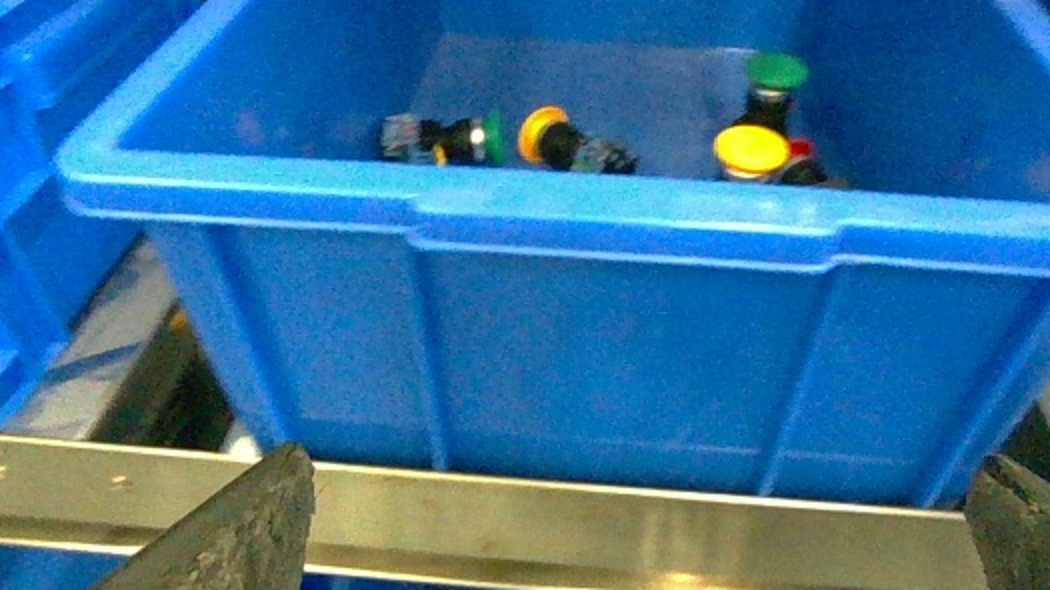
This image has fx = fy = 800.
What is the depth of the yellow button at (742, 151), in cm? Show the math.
Physical size ~ 4.8 cm
Endpoints: (712, 149), (790, 155)
Size in pixels = sqrt((790 - 712)**2 + (155 - 149)**2) = 78 px
Depth = focal length * physical size / size in pixels = 800 * 4.8 / 78 = 49.2 cm
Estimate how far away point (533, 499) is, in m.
0.306
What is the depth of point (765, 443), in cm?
30.7
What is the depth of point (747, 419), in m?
0.298
